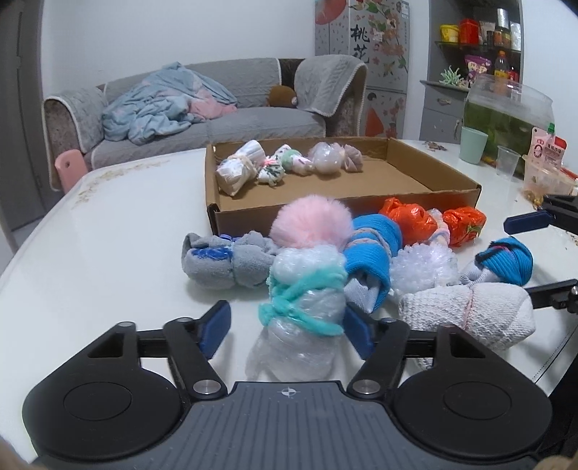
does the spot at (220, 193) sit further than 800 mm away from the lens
No
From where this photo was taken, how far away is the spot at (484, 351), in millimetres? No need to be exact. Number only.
65
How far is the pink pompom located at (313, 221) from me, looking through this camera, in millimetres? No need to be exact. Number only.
191
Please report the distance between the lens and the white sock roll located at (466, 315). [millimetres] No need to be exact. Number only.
135
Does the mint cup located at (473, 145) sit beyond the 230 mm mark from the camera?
Yes
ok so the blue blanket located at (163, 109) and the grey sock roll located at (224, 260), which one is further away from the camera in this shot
blue blanket
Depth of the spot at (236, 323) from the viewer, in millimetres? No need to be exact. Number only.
178
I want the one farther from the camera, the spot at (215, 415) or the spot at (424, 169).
spot at (424, 169)
